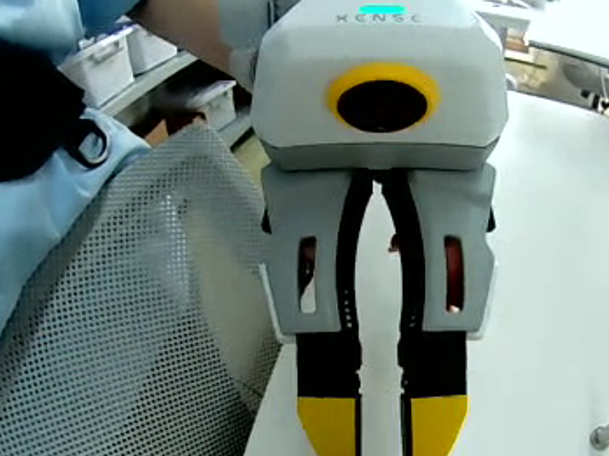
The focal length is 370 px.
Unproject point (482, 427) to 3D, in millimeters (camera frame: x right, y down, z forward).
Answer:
(109, 121, 186)

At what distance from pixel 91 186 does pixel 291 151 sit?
14.8 centimetres

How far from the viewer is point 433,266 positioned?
0.116m

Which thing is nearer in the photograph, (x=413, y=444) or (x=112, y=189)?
(x=413, y=444)

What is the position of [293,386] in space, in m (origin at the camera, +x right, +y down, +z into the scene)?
(-0.010, 0.106, 0.234)

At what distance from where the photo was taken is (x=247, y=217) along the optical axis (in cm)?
28.6

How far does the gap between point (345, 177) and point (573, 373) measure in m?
0.218

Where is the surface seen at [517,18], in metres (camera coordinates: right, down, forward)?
(1.044, -1.243, 1.564)

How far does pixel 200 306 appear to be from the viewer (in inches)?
10.77

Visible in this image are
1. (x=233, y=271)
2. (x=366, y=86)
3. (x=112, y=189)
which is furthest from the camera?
(x=233, y=271)

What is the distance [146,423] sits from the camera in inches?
8.03

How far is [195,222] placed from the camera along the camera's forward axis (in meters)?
0.269

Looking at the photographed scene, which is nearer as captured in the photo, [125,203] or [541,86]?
[125,203]

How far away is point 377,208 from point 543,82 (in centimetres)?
307.7

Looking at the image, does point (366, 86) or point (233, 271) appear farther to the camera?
point (233, 271)

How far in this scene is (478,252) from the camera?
114 millimetres

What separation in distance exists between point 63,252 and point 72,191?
0.115ft

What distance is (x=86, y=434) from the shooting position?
17.0cm

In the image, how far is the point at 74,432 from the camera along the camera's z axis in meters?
0.164

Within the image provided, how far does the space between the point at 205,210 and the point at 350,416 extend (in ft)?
0.651

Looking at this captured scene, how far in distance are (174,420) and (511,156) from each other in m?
0.451

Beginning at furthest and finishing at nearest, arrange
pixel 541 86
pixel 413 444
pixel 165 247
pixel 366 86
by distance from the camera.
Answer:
pixel 541 86 → pixel 165 247 → pixel 413 444 → pixel 366 86

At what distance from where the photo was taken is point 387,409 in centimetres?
20.9
